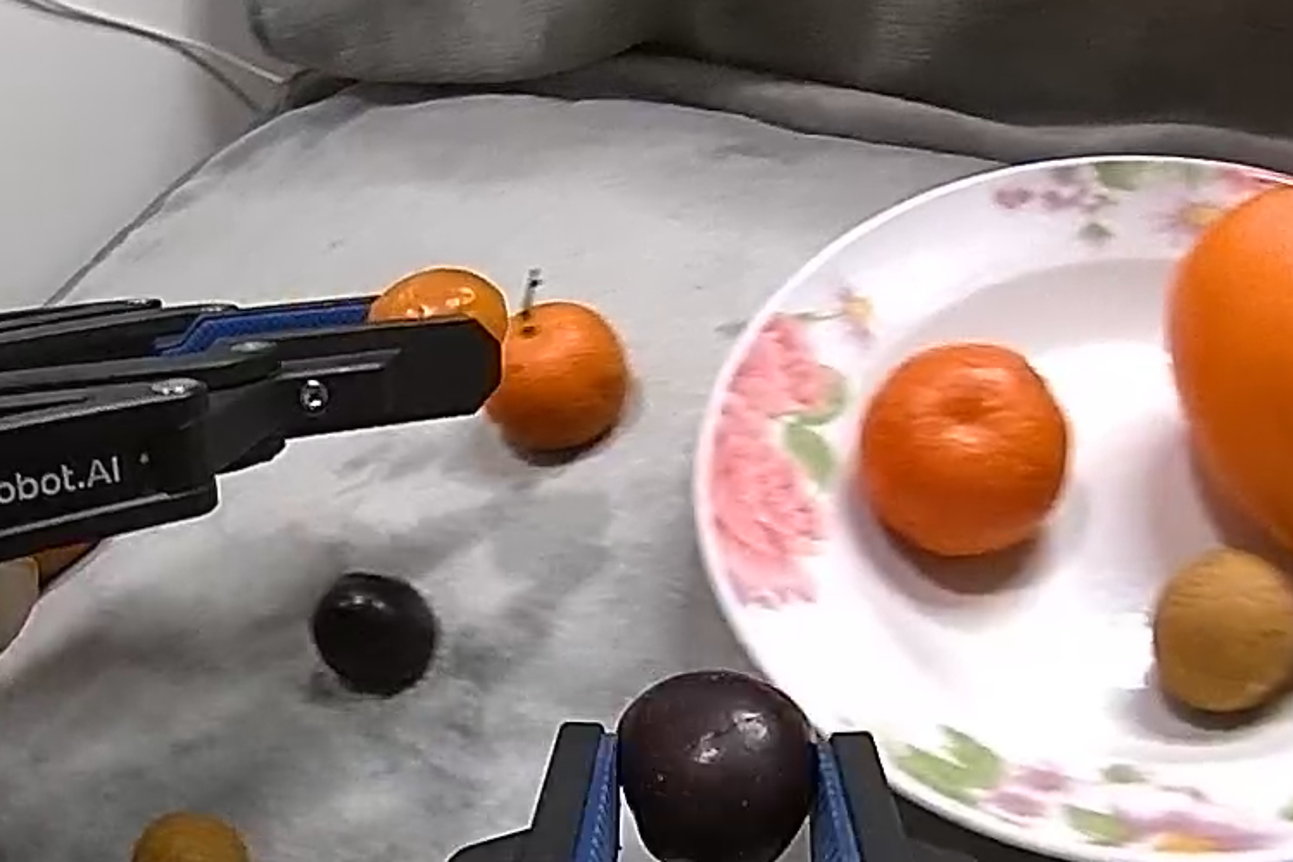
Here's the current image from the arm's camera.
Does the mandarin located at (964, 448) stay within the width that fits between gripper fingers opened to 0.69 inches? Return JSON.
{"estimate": false}
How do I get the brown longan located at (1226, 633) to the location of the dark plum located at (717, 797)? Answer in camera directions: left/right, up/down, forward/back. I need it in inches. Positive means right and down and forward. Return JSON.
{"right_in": -3.2, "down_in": 0.4, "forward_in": -1.7}
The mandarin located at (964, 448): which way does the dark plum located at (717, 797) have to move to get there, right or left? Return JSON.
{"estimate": "right"}
